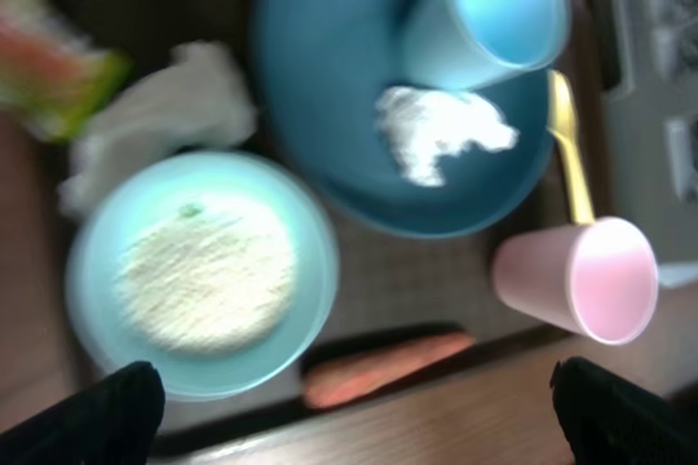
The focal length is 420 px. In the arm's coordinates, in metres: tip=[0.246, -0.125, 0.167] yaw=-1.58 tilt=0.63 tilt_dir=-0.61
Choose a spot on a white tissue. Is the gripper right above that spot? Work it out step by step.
White tissue: pixel (436, 122)
Where the gripper would land: (248, 304)
Error right in the image: about 0.110 m
Error up in the image: about 0.113 m
Image right, in the arm's axes = (cos(yaw), sin(yaw)) = (cos(-1.58), sin(-1.58)) = (-0.009, -1.000)
Image up, in the arm's axes = (-sin(yaw), cos(yaw)) = (1.000, -0.009)
Move = error right * image right + error up * image up = 0.110 * (-0.009, -1.000) + 0.113 * (1.000, -0.009) = (0.112, -0.111) m
Goal = tip + move = (0.246, -0.125) + (0.112, -0.111) = (0.358, -0.236) m
Length of the move = sqrt(0.112^2 + (-0.111)^2) = 0.158 m
Lined up (within 0.02 m)? 0.158 >= 0.02, so no
